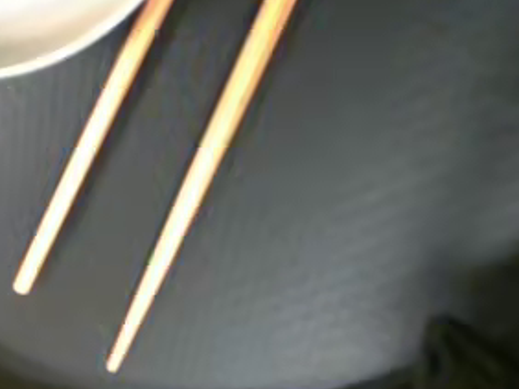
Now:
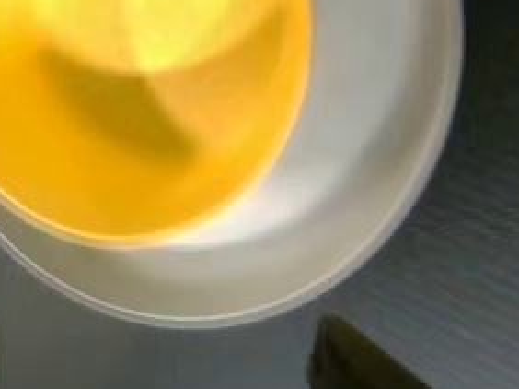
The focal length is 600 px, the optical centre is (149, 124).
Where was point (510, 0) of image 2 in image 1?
out of view
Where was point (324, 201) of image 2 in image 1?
out of view
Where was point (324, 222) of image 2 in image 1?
out of view
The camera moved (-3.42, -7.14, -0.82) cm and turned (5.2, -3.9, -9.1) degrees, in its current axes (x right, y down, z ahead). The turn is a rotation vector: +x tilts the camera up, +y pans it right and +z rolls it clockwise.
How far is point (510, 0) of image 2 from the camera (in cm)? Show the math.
Same point in image 1: out of view, so can't triangulate
Depth ≈ 16.3 cm
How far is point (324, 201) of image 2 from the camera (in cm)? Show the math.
Same point in image 1: out of view, so can't triangulate
Depth ≈ 19.3 cm
